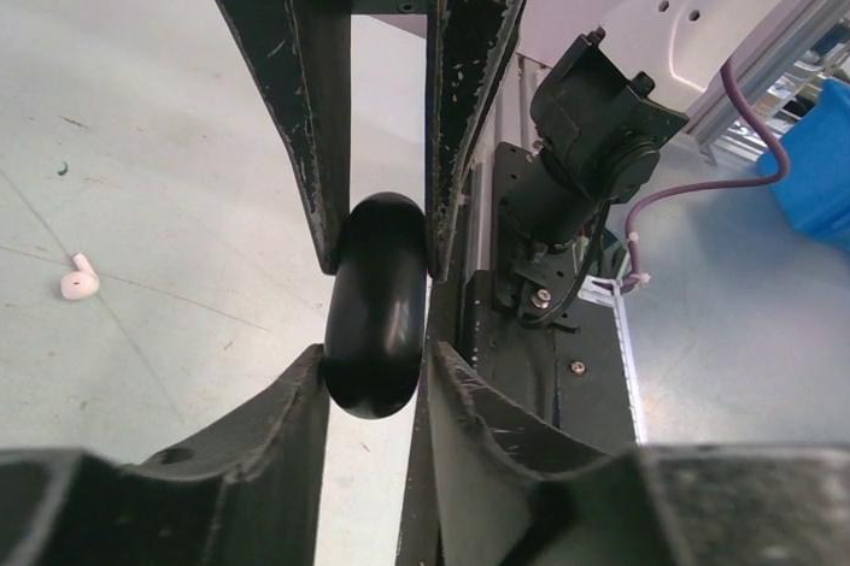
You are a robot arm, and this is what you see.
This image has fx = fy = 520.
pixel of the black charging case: x=377, y=306
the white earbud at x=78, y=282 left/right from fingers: left by 16 cm
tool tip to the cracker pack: can't see any cracker pack
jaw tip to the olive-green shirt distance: not found
